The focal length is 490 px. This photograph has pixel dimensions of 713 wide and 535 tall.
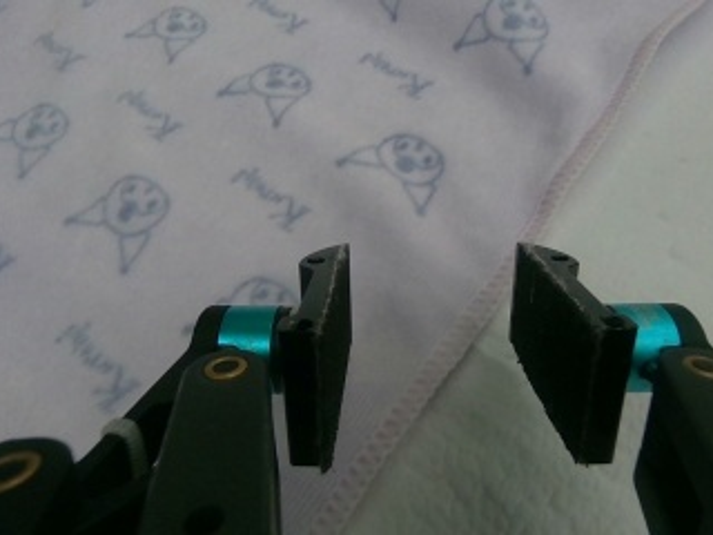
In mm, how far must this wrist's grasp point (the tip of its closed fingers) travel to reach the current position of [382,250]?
21

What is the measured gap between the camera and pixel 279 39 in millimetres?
171

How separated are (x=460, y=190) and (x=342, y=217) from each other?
3.3cm

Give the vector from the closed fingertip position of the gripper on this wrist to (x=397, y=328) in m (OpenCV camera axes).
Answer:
(-0.005, 0.006, 0.004)

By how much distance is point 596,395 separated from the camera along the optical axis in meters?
0.07

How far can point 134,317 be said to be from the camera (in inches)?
4.88

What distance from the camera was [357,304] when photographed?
0.12 m

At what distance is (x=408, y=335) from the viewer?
0.375 ft

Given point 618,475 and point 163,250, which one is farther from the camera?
point 163,250

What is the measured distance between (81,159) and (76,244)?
3.2 cm

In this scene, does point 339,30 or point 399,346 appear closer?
point 399,346

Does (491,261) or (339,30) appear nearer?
(491,261)

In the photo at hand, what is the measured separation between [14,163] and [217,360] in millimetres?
128

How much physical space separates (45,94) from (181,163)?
2.50 inches

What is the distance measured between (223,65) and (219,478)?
0.496 feet

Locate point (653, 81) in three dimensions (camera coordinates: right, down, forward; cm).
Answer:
(9.3, -5.8, 14.6)

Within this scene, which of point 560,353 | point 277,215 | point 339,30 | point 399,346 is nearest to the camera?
point 560,353

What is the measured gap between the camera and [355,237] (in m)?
0.13

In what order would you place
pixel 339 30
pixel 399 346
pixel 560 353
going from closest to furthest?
pixel 560 353 → pixel 399 346 → pixel 339 30

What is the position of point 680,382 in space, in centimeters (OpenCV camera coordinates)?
(4.2, 1.5, 6.1)

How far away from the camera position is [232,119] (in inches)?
6.08

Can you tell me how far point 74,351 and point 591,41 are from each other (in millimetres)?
179

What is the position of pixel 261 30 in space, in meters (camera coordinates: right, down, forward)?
(-0.034, -0.085, 0.175)

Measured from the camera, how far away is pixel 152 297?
0.415 ft

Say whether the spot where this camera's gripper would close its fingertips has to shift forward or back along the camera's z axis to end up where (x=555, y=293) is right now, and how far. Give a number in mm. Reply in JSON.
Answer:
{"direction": "back", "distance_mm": 34}

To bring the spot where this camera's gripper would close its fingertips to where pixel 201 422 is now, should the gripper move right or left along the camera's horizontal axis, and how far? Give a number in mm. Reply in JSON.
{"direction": "left", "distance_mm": 33}

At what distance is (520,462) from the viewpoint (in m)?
0.10
